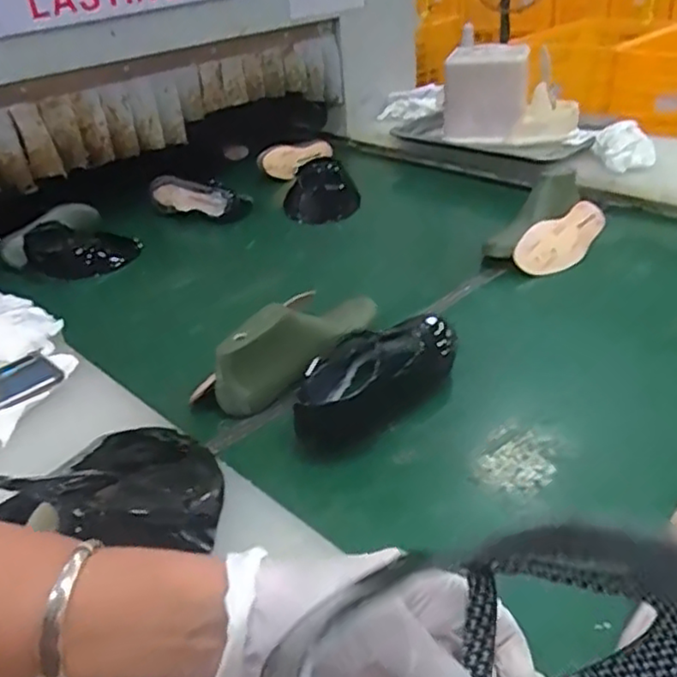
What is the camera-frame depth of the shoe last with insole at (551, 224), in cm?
100.2
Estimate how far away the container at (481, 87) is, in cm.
128.8
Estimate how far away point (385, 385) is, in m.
0.668
